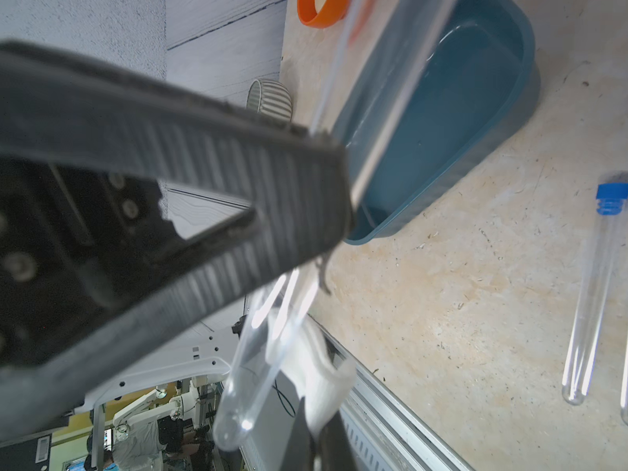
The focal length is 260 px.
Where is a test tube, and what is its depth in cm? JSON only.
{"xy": [605, 238], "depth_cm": 19.5}
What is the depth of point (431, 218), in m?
0.31
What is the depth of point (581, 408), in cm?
20.7
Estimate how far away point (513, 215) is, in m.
0.24
